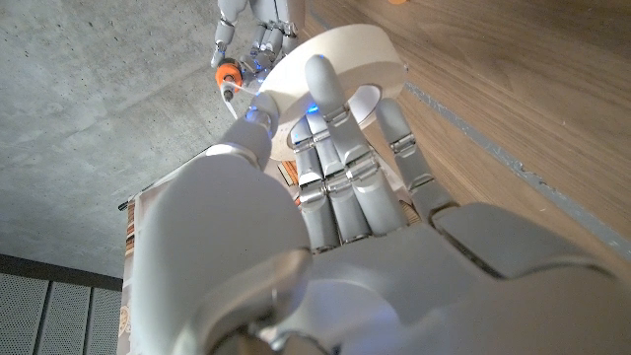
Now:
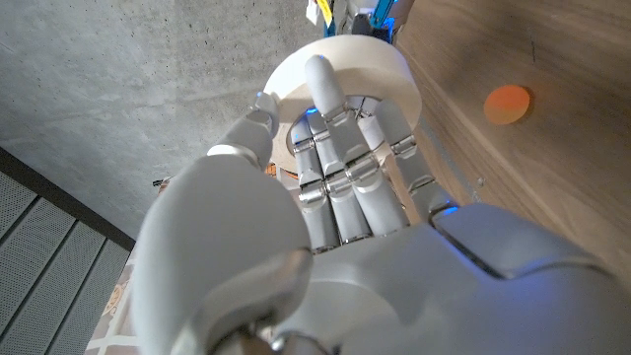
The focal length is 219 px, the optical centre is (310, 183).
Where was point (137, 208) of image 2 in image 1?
[112, 245]
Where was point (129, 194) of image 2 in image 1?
[98, 234]
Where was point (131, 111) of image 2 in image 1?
[62, 143]
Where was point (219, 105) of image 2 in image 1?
[156, 103]
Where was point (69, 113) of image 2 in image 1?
out of view
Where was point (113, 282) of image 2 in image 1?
[118, 324]
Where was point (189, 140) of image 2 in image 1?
[140, 152]
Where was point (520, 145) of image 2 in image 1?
[422, 16]
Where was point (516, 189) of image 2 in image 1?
[430, 57]
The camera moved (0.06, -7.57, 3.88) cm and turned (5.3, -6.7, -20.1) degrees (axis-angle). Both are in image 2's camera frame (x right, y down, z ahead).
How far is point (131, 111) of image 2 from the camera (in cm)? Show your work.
Same point in image 1: (62, 143)
Lens distortion: small, but non-square pixels can throw off triangulation
Depth by eye ≈ 87.1 cm
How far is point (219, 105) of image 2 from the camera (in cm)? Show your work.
Same point in image 1: (156, 103)
Lens distortion: small, but non-square pixels can throw off triangulation
Depth by eye ≈ 89.1 cm
